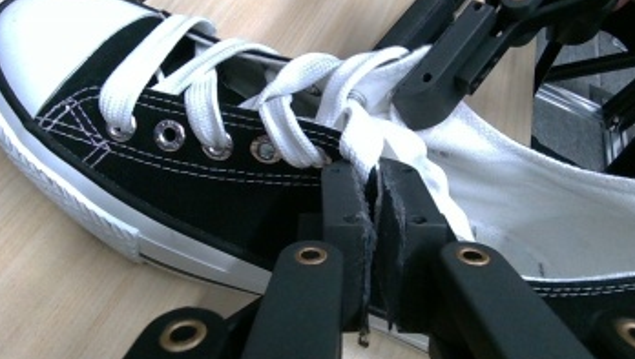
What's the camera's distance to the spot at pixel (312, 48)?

Around 22.8 centimeters.

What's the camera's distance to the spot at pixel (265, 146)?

Around 11.6 centimeters.

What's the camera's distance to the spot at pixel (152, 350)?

Around 5.0 centimeters.

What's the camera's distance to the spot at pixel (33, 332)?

Around 13.3 centimeters.

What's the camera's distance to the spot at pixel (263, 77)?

Around 14.3 centimeters.

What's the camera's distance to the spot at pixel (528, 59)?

Around 26.4 centimeters.

